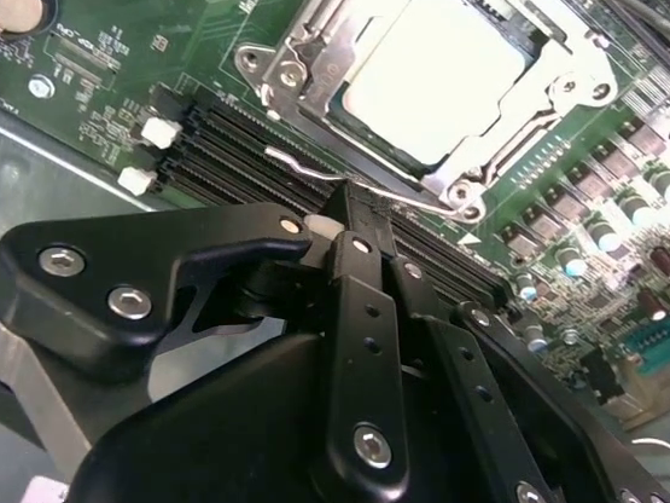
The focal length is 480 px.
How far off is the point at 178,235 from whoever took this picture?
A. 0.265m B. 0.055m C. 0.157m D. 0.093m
D.
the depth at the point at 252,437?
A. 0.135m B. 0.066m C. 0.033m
B.
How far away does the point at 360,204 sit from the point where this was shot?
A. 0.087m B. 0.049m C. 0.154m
C.
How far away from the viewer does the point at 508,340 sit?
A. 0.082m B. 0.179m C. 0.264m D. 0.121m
D.
